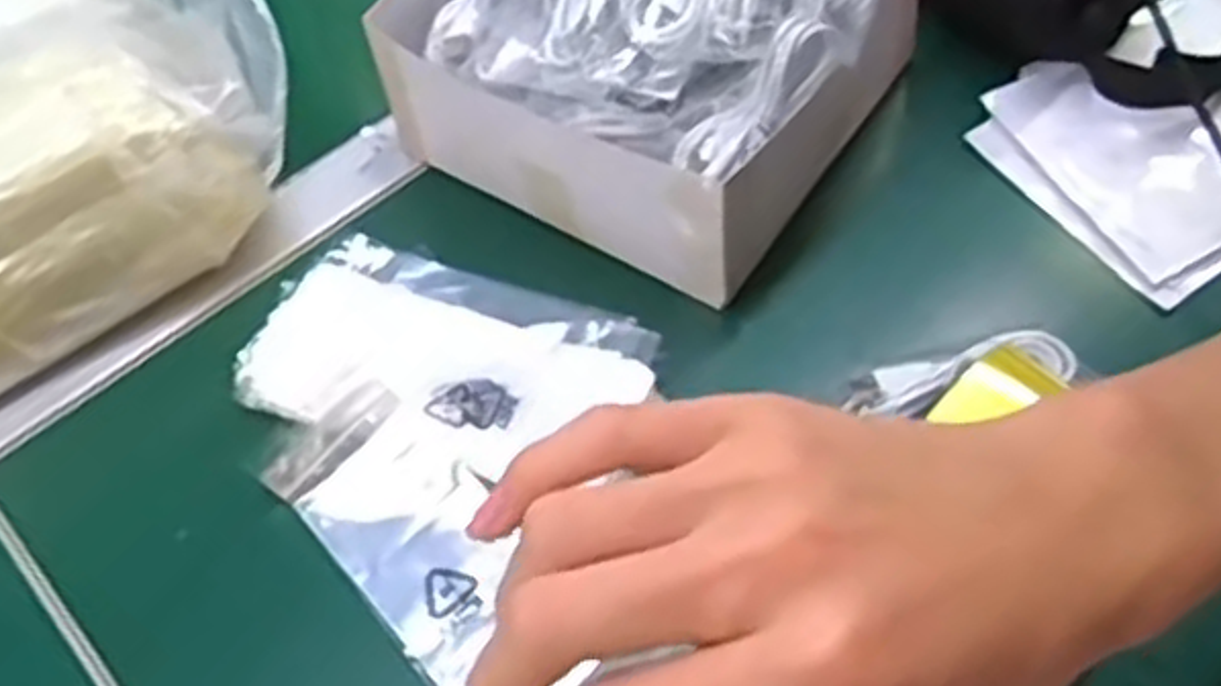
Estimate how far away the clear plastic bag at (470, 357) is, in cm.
55.5
